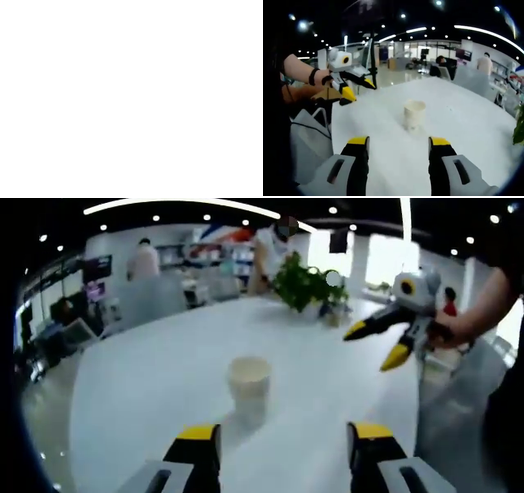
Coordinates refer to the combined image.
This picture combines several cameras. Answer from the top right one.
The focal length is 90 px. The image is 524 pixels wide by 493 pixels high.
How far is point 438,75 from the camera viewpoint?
3.82 meters

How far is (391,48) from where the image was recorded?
4.88m

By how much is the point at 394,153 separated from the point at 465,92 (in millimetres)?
846

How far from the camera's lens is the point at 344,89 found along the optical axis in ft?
0.63

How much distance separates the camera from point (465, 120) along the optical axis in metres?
0.35

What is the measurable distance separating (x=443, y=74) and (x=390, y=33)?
452.5cm

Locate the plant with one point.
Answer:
(519, 130)

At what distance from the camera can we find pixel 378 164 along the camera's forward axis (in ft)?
0.65

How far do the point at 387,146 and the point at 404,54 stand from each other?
18.351ft

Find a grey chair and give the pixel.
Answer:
(308,138)

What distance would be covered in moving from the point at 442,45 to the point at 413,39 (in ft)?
6.24

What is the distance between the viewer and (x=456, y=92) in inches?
26.16

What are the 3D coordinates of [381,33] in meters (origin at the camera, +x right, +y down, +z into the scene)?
(-1.001, -4.124, 4.274)

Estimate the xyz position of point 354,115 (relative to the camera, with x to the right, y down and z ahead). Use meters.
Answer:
(-0.216, 0.081, 0.395)

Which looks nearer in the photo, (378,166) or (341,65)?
(378,166)

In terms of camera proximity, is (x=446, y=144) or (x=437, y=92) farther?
(x=437, y=92)

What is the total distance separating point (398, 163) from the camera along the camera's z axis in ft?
0.67

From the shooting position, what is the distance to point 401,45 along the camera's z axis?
479.4cm

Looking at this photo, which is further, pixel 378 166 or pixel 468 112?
pixel 468 112
